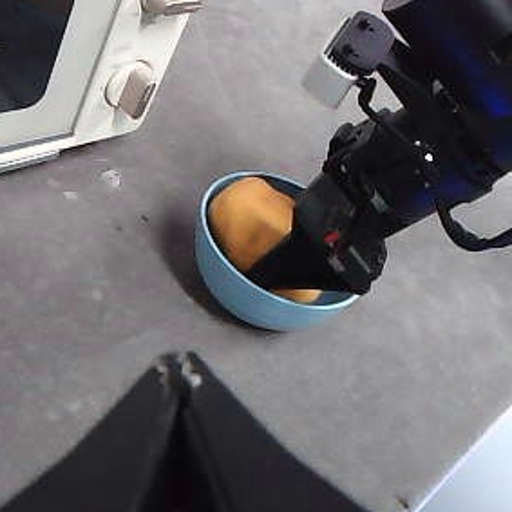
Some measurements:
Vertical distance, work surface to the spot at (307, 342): 0 mm
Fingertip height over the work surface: 290 mm
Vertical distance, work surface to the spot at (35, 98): 72 mm
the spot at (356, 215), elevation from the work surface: 113 mm
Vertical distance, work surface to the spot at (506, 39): 244 mm
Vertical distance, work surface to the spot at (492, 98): 216 mm
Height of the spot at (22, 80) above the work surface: 88 mm
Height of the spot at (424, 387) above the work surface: 0 mm
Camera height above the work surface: 390 mm
